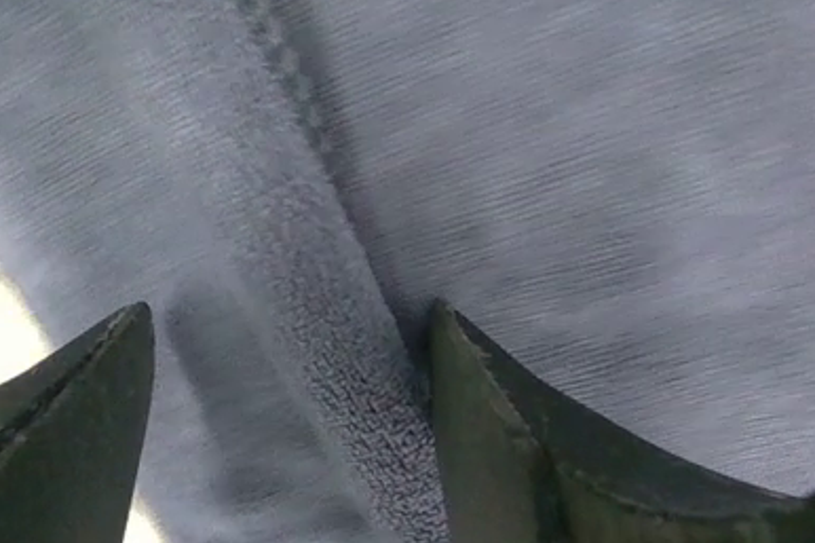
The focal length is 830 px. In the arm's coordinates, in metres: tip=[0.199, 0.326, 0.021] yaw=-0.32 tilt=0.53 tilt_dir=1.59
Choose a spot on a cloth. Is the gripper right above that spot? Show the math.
Cloth: at (588, 51)
Spot straight below the gripper: (286, 324)
Error right in the image ≈ 0.047 m
Error up in the image ≈ 0.050 m
Image right, in the arm's axes = (cos(yaw), sin(yaw)) = (cos(-0.32), sin(-0.32)) = (0.949, -0.315)
Image up, in the arm's axes = (-sin(yaw), cos(yaw)) = (0.315, 0.949)
Move = error right · image right + error up · image up = 0.047 · (0.949, -0.315) + 0.050 · (0.315, 0.949) = (0.060, 0.033) m
Target = tip + move = (0.199, 0.326) + (0.060, 0.033) = (0.259, 0.359) m
Distance to move = √(0.060² + 0.033²) = 0.068 m
Lined up (within 0.02 m)? 0.068 ≥ 0.02, so no
